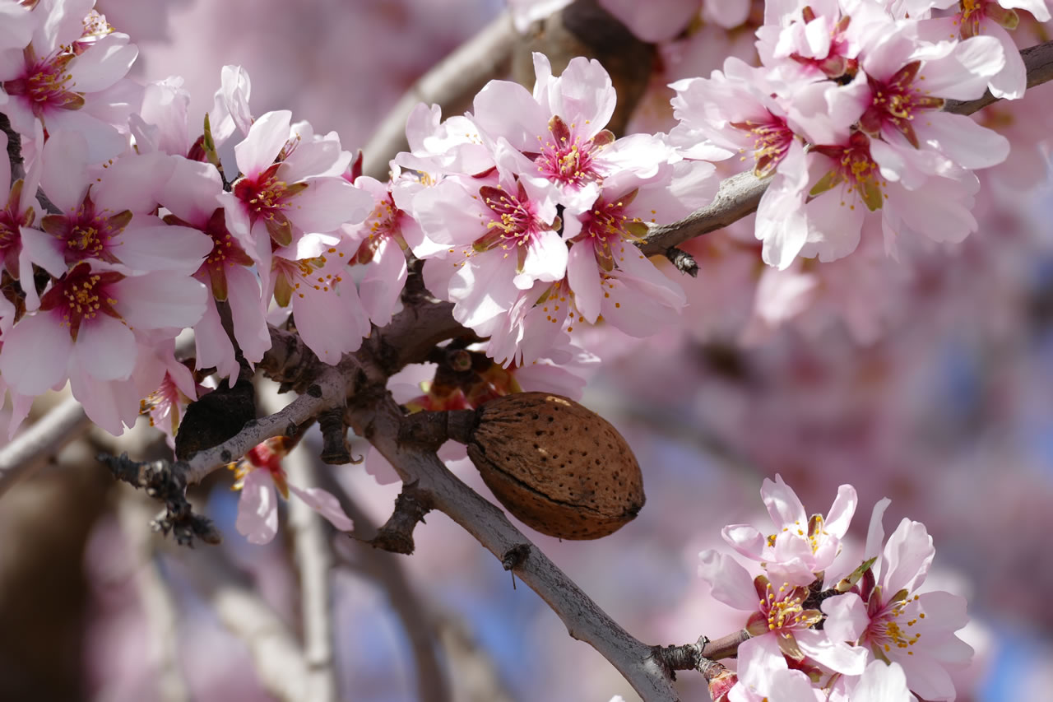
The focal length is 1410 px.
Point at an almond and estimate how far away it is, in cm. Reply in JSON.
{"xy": [556, 466], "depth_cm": 23.9}
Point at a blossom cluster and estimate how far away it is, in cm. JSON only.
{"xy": [545, 212], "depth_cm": 23.0}
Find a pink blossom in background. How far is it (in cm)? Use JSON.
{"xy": [264, 495], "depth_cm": 27.1}
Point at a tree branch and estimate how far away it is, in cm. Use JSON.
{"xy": [513, 550], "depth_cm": 22.2}
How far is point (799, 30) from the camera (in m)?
0.23
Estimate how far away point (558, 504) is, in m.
0.24
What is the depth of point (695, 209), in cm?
23.7
